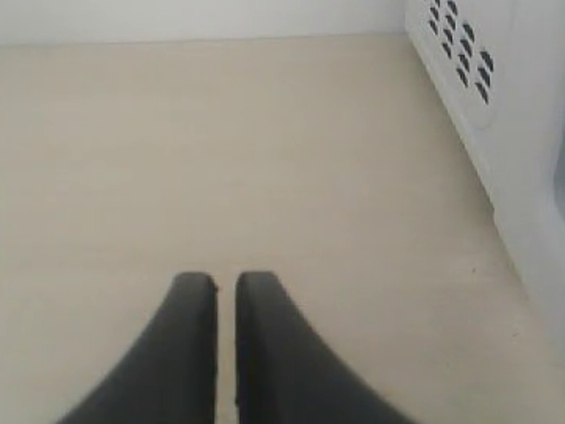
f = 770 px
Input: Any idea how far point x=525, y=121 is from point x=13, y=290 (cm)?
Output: 26.8 centimetres.
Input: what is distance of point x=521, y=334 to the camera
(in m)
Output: 0.383 metres.
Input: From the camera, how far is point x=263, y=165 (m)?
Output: 0.499 metres.
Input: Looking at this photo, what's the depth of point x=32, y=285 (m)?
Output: 0.398 metres.
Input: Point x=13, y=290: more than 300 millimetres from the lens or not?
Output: Yes.
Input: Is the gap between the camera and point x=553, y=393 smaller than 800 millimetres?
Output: Yes.
